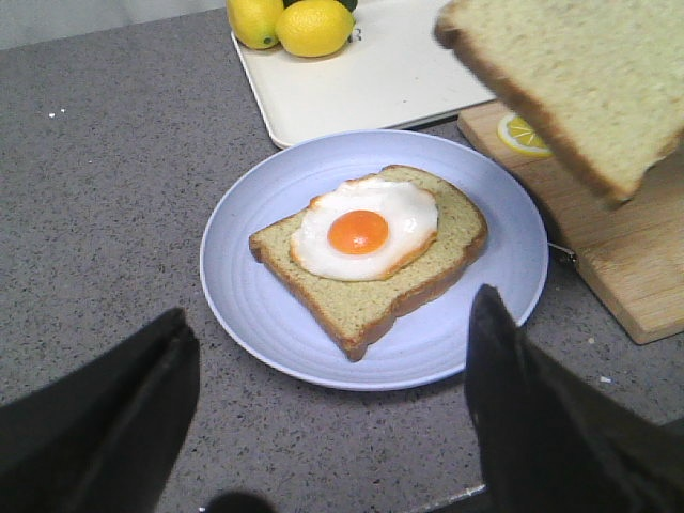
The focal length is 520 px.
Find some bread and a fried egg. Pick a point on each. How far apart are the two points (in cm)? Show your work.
Bread: at (355, 312), depth ≈ 31.1 cm
Fried egg: at (367, 229), depth ≈ 33.8 cm
Difference in the image plane ≈ 5.0 cm
Depth difference = 33.8 - 31.1 = 2.7 cm
Straight-line distance = √(difference in the image plane² + depth difference²) = √(5.0² + 2.7²) = 5.7 cm
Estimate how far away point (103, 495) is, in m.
0.077
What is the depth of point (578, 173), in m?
0.213
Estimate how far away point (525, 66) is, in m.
0.213
